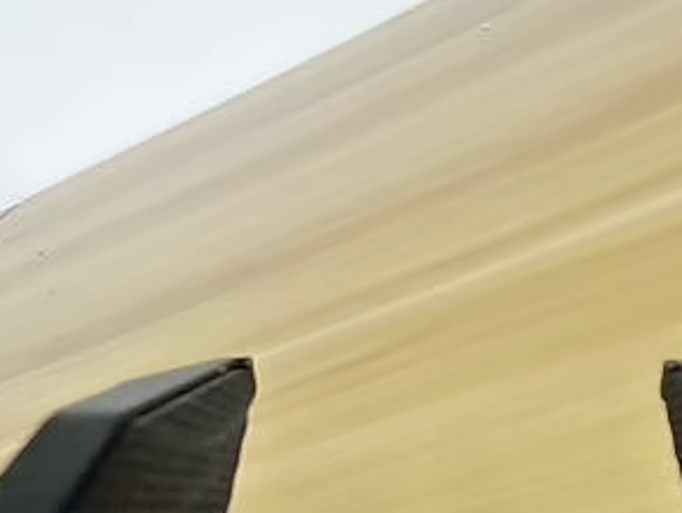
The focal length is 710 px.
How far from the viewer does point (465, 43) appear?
498 mm

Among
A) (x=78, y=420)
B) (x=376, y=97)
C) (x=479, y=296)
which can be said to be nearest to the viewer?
(x=78, y=420)

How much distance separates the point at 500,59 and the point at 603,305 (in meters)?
0.269

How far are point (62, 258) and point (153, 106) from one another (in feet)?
0.577

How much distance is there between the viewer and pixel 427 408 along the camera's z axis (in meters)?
0.204

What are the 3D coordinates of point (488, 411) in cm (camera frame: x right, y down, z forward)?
(4.1, 4.3, 19.0)

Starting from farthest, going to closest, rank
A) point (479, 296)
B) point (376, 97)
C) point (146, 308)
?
1. point (376, 97)
2. point (146, 308)
3. point (479, 296)

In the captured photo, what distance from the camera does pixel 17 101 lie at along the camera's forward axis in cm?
68.3

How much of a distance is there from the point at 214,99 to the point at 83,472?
2.050 feet

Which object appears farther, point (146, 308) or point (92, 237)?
point (92, 237)

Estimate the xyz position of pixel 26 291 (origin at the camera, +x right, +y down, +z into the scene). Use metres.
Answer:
(-0.219, 0.026, 0.541)

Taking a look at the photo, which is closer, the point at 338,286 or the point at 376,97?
the point at 338,286

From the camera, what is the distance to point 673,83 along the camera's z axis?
286 mm

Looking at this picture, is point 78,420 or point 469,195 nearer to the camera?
point 78,420

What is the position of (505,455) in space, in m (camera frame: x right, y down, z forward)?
(0.041, 0.051, 0.174)

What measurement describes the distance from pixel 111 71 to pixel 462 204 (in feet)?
1.509

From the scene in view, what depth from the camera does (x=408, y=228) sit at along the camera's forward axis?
30.4 cm

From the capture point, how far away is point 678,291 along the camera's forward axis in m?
0.190

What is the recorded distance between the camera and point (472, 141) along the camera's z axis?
0.344 metres

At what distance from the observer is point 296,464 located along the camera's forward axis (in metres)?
0.215

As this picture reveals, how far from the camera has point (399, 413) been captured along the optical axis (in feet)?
0.684

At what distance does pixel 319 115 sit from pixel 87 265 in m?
0.192

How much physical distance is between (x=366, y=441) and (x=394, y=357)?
0.115ft
